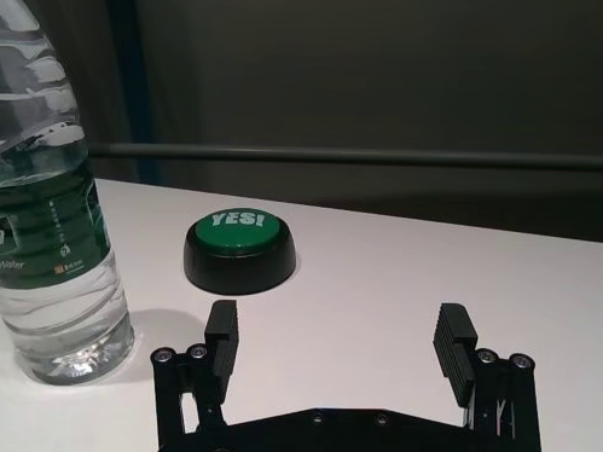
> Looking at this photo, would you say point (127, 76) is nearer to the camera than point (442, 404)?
no
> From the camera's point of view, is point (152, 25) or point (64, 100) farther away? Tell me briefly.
Farther: point (152, 25)
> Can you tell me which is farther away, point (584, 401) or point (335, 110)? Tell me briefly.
Point (335, 110), by depth.
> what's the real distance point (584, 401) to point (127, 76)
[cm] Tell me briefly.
Roughly 95 centimeters.
